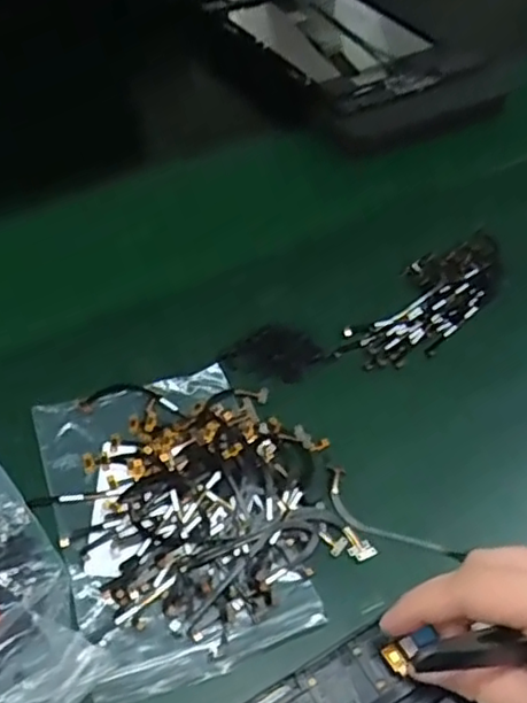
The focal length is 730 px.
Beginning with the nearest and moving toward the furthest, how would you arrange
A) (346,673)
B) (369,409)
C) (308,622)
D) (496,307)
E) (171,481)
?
(346,673), (308,622), (171,481), (369,409), (496,307)

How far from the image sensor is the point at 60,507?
0.326 metres

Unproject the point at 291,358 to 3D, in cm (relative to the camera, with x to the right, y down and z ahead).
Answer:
(1.5, 0.4, 39.8)

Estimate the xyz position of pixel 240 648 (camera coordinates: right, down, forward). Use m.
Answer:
(-0.009, 0.122, 0.293)

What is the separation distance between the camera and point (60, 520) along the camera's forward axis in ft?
1.055

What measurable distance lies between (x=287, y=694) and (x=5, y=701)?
109 millimetres

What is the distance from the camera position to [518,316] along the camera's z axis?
44.5 centimetres

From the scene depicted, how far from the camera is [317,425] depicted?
0.372 m

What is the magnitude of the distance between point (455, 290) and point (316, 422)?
0.131 meters

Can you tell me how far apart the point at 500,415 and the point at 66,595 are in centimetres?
24.2

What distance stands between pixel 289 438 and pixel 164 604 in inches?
4.09

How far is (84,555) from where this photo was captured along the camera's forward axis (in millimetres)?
312

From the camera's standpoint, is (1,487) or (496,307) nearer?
(1,487)

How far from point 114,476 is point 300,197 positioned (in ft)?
0.884

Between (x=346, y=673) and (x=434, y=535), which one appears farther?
(x=434, y=535)

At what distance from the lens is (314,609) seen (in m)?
0.305

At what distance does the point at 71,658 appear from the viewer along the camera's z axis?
269mm

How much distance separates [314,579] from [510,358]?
18.9 cm

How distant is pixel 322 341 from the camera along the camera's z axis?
413mm

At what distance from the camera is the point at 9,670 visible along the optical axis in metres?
0.279

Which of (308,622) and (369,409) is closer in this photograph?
(308,622)

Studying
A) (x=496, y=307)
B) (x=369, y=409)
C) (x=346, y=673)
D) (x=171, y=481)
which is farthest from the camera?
(x=496, y=307)

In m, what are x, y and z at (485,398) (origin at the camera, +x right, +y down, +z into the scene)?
(0.122, 0.026, 0.403)
